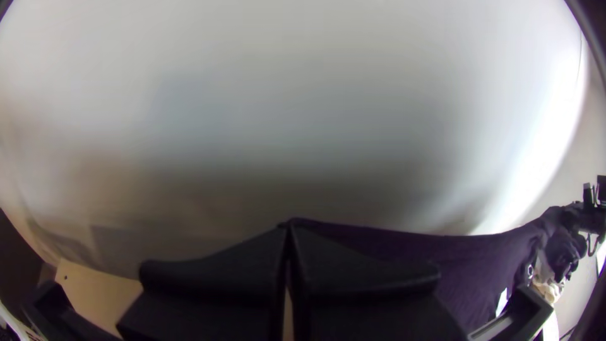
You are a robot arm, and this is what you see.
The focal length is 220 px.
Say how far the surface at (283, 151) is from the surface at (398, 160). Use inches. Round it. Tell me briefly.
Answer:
It comes to 6 inches.
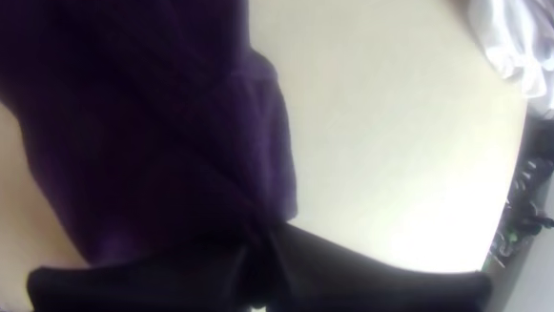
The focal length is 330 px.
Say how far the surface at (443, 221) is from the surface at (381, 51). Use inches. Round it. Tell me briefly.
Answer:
It comes to 7 inches.
